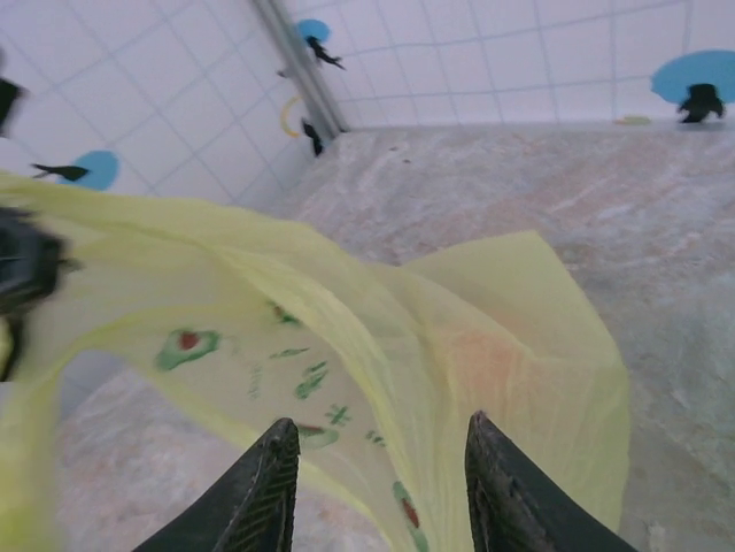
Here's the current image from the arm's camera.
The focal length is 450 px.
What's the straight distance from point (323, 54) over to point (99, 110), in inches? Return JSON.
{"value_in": 13.9}
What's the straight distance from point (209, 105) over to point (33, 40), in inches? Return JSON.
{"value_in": 8.8}
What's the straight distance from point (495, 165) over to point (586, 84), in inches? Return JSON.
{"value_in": 5.3}
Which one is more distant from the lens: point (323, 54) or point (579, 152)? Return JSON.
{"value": "point (323, 54)"}
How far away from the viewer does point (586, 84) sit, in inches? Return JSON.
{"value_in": 20.5}
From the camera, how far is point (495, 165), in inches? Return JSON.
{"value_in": 21.6}
